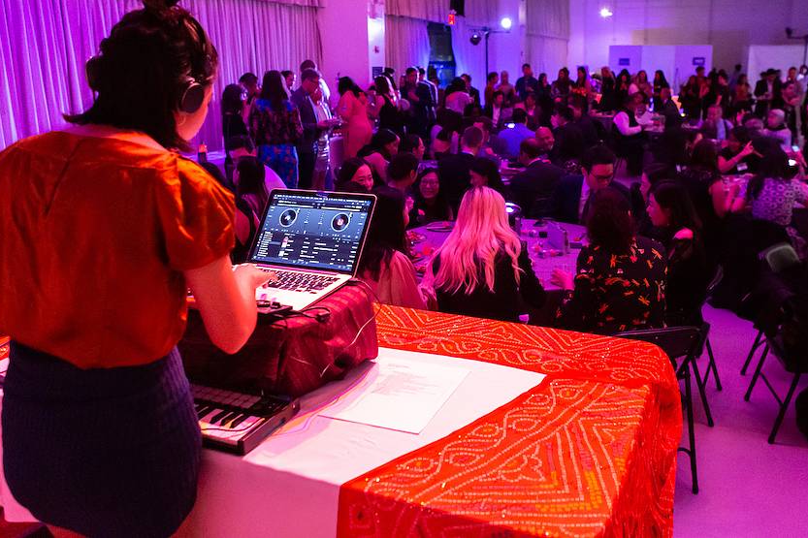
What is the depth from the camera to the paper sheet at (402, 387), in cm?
153.1
